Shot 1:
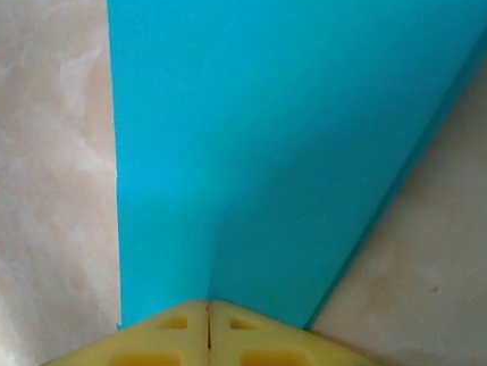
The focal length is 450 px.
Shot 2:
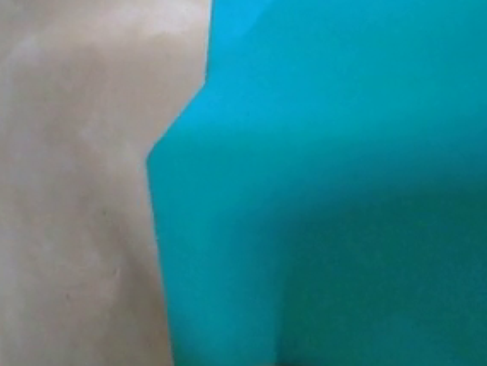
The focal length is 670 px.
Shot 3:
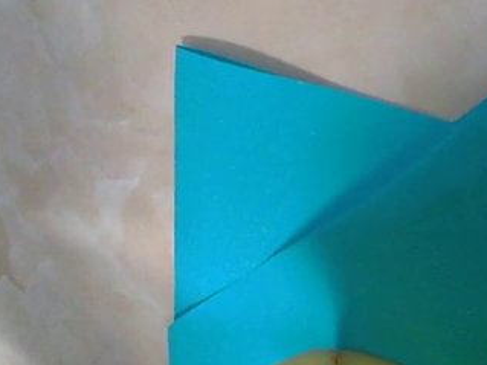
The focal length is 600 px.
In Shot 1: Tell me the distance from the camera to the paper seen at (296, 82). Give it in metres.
0.068 metres
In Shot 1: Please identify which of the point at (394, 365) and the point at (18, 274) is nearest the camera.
the point at (394, 365)
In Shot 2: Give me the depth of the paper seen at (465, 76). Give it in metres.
0.067 metres
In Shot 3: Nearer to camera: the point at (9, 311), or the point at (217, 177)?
the point at (217, 177)
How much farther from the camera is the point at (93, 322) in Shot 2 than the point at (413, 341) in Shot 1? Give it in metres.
0.066 metres
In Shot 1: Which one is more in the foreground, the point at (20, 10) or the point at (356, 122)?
the point at (356, 122)
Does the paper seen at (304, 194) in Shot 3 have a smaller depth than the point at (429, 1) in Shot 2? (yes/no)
no
